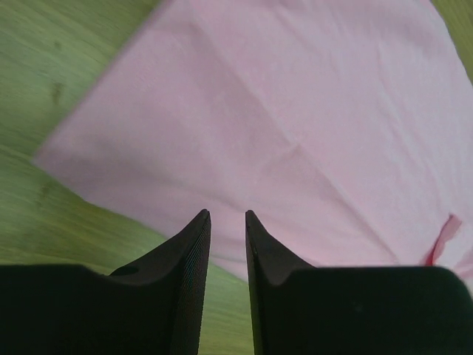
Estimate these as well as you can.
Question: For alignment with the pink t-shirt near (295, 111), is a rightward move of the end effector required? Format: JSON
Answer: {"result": true}

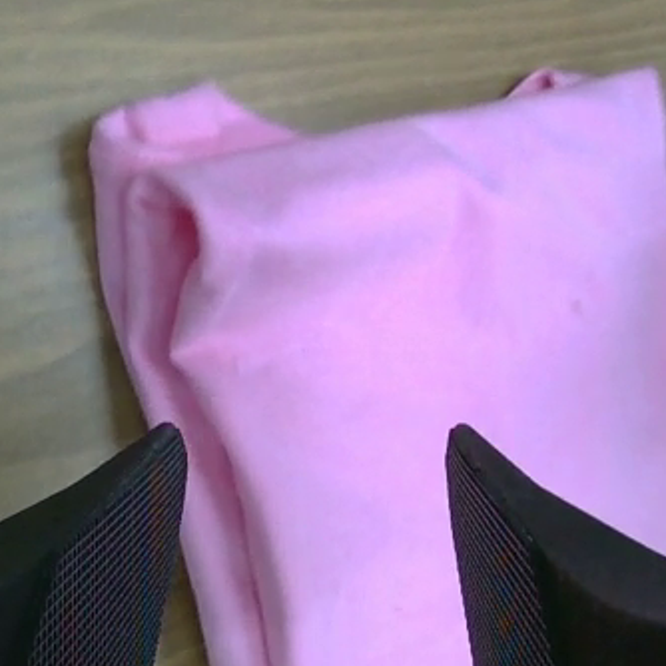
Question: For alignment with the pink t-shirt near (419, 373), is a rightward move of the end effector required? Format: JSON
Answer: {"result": true}

